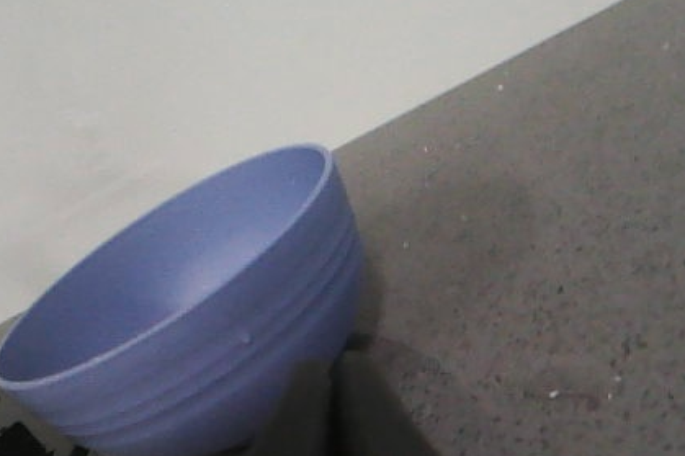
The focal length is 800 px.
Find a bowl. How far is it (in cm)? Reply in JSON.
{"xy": [157, 353], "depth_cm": 23.8}
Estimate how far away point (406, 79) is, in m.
0.559
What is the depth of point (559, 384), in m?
0.239
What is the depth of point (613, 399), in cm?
22.4
